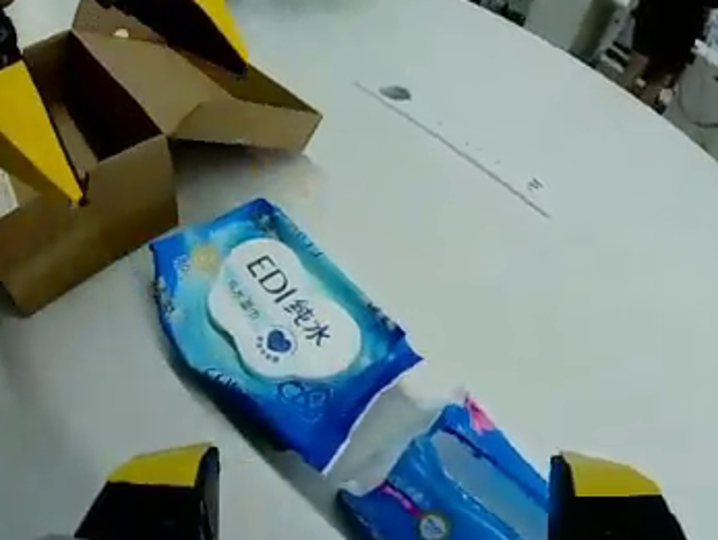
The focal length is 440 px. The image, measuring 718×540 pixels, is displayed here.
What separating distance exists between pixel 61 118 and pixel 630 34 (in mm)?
3145

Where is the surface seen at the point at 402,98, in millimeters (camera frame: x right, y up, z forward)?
(55, 221, 531)

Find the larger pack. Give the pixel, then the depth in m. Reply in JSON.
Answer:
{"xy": [282, 323], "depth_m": 0.267}

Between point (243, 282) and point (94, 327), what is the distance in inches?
4.72

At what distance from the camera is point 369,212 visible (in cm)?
38.9

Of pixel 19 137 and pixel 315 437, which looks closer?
pixel 19 137

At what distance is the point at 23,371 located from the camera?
9.30 inches

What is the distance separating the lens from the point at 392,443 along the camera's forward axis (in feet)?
0.859

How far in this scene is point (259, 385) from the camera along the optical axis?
0.804ft

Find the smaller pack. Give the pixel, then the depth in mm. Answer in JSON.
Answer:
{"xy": [458, 516], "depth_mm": 186}

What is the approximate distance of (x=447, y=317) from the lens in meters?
0.332

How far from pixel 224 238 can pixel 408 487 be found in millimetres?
200

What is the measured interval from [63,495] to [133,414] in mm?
75

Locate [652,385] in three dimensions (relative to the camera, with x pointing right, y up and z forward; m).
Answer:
(0.261, -0.108, 0.319)

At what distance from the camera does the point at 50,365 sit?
0.806 feet

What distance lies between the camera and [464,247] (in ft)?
1.254

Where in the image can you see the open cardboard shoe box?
[85, 164]

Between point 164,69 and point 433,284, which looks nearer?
point 433,284

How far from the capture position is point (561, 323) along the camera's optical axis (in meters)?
0.347

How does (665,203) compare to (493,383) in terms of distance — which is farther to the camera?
(665,203)
